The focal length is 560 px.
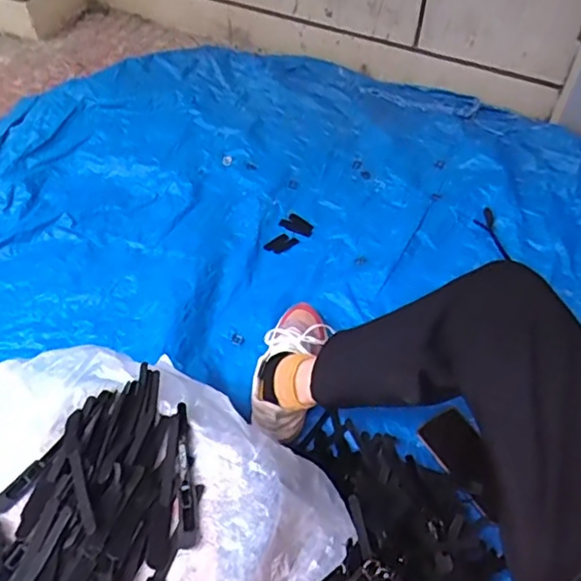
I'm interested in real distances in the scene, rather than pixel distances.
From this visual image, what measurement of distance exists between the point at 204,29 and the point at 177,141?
54.2 cm

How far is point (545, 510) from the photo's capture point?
46.4 centimetres

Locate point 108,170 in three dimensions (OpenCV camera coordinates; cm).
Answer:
(-39.9, -26.3, 123.3)

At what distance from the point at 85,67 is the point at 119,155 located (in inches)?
16.86

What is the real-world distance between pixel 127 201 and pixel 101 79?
1.091ft

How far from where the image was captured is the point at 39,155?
1.215m

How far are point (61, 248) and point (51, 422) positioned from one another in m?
0.584

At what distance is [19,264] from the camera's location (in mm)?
1079

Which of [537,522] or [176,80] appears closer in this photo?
[537,522]

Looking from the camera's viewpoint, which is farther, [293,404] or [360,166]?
[360,166]

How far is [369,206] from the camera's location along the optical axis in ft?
3.812

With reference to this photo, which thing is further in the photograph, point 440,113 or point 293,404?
point 440,113

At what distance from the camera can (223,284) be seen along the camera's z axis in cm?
101.9

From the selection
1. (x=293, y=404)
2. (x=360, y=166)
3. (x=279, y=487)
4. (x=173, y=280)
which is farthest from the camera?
(x=360, y=166)

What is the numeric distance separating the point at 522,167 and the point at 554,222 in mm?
147

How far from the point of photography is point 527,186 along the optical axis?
1.203 meters

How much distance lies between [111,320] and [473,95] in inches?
39.75

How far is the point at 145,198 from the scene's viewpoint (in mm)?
1179

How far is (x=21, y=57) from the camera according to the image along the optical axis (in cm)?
155.0

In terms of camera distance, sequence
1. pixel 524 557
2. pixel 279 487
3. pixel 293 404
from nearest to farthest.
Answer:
pixel 524 557, pixel 279 487, pixel 293 404

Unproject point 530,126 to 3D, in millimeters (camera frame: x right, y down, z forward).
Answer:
(531, -363, 1242)

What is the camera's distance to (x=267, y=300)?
3.280ft

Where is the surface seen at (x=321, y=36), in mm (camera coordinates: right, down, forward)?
(80, -644, 1420)
